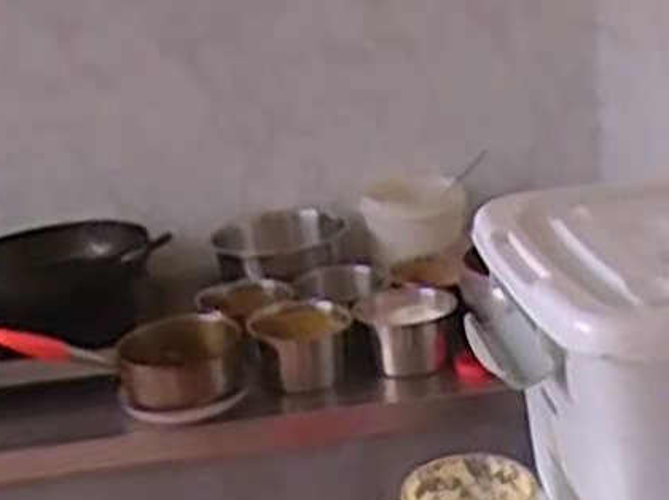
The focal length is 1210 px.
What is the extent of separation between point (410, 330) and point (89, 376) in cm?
45.7

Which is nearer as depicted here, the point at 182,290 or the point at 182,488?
the point at 182,488

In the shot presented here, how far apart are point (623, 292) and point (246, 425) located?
95.2cm

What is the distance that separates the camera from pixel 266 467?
1658mm

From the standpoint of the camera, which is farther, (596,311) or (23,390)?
(23,390)

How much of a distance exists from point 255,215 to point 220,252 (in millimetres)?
180

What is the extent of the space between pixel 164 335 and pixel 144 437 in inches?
5.63

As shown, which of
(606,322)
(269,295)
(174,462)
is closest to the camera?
(606,322)

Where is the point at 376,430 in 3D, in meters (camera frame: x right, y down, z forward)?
(0.058, 0.249, 1.655)

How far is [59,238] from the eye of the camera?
2.046m

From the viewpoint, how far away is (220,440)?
65.43 inches

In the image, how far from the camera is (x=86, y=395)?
1722 mm

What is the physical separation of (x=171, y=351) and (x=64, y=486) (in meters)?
0.234

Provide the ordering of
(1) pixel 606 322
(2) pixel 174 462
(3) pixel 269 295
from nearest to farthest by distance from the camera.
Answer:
(1) pixel 606 322, (2) pixel 174 462, (3) pixel 269 295

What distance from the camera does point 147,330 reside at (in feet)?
5.559

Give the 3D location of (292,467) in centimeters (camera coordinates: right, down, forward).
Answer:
(-5.8, 29.9, 166.2)

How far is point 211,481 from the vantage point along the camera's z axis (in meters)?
1.662

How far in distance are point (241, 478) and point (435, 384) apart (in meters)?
0.299

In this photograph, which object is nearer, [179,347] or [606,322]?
[606,322]

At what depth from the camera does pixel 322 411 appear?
5.512 ft

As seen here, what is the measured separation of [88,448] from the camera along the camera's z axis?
165.7cm

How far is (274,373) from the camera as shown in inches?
66.62

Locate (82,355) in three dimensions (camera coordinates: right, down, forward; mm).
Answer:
(-351, 148, 1699)
